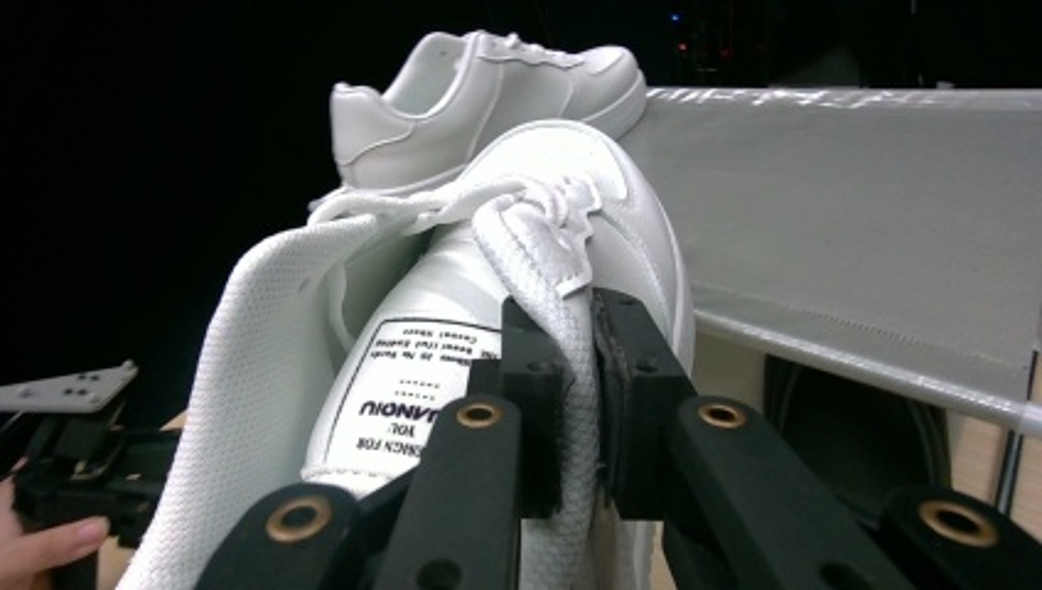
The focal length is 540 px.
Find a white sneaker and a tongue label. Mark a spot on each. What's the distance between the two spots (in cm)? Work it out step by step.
White sneaker: pixel (482, 82), depth ≈ 33.5 cm
Tongue label: pixel (421, 350), depth ≈ 10.0 cm
Offset across the image ≈ 14.4 cm
Depth offset = 33.5 - 10.0 = 23.5 cm
Straight-line distance = √(offset across the image² + depth offset²) = √(14.4² + 23.5²) = 27.6 cm
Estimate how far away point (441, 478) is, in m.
0.059
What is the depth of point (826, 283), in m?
0.239
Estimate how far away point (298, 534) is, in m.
0.054
